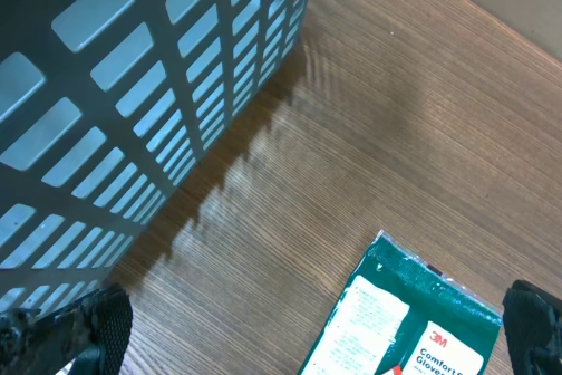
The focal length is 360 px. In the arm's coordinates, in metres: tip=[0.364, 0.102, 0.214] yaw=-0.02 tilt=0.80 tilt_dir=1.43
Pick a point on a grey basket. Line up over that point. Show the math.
Grey basket: at (119, 61)
Where the gripper would land: (284, 300)
Gap right in the picture ≈ -0.070 m
Gap up in the picture ≈ 0.080 m
Picture right, in the arm's axes = (cos(yaw), sin(yaw)) = (cos(-0.02), sin(-0.02)) = (1.000, -0.020)
Picture up, in the arm's axes = (-sin(yaw), cos(yaw)) = (0.020, 1.000)
Move = gap right * picture right + gap up * picture up = -0.070 * (1.000, -0.020) + 0.080 * (0.020, 1.000) = (-0.068, 0.081) m
Target = tip + move = (0.364, 0.102) + (-0.068, 0.081) = (0.296, 0.183) m
Distance to move = sqrt((-0.068)^2 + 0.081^2) = 0.106 m
Lined up before moving (within 0.02 m)? 0.106 >= 0.02, so no
